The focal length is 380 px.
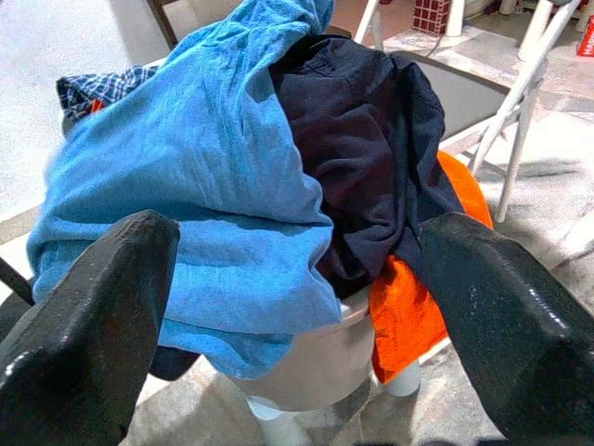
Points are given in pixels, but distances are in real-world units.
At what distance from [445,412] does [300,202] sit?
68.2 centimetres

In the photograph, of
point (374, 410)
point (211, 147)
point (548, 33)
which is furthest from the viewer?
point (374, 410)

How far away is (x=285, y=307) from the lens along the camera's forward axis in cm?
20.5

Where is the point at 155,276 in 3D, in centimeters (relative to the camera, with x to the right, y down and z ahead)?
(-3.2, 1.2, 8.4)

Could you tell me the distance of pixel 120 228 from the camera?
8.3cm

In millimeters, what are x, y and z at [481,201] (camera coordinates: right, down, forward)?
(139, -16, 284)

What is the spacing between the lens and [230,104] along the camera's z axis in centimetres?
21.4

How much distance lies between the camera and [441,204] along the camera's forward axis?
233 millimetres

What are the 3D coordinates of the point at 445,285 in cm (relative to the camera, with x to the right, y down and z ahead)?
(3.6, 1.5, 9.1)

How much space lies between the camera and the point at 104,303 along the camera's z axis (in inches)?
2.46

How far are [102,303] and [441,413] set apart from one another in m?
0.799

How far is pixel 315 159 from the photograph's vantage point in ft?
0.746

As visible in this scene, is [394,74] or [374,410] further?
[374,410]

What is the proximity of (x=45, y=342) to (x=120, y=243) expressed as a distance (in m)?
0.024

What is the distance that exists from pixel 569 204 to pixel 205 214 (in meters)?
1.164

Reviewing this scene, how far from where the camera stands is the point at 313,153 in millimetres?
226

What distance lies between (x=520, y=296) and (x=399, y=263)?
163mm

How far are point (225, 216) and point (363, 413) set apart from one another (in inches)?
25.71

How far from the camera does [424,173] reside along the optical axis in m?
0.234

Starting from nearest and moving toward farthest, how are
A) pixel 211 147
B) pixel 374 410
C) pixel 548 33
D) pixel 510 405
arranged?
pixel 510 405 → pixel 211 147 → pixel 548 33 → pixel 374 410

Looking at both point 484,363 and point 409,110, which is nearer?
point 484,363

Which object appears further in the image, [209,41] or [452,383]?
[452,383]

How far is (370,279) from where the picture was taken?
0.752 ft
